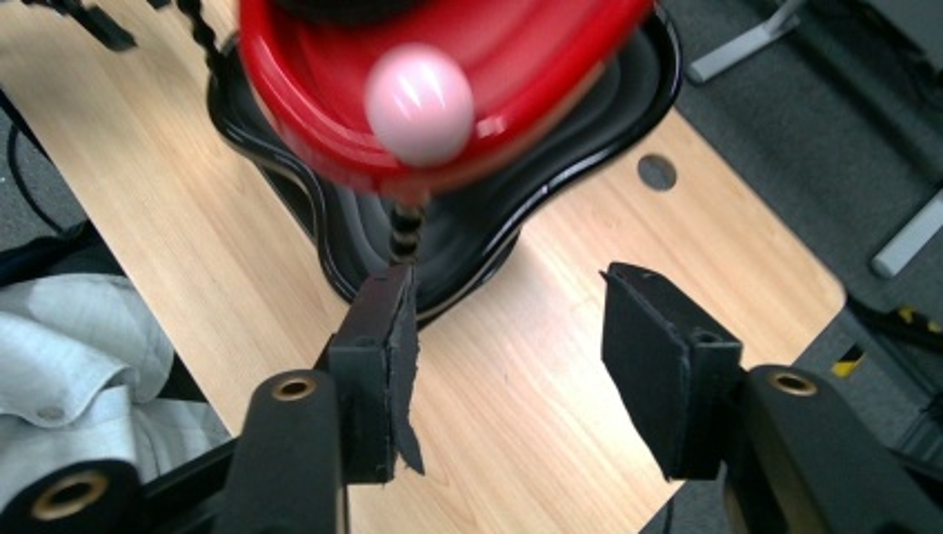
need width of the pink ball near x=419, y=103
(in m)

About 0.030 m.

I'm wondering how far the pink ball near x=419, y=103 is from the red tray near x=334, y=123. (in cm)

About 4.3 cm.

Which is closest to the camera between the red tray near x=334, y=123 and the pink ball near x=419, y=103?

The pink ball.

